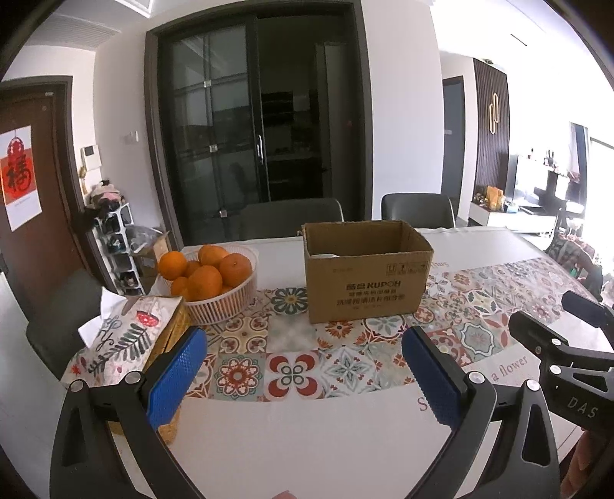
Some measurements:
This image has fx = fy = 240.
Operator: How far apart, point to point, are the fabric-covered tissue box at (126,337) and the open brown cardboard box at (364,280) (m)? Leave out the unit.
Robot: 0.388
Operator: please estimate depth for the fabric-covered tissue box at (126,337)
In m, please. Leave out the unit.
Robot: 0.239
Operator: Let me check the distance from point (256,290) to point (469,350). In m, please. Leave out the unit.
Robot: 0.488
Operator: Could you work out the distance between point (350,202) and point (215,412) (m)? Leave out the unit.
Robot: 1.771
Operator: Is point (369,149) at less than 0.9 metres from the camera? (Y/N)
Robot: N
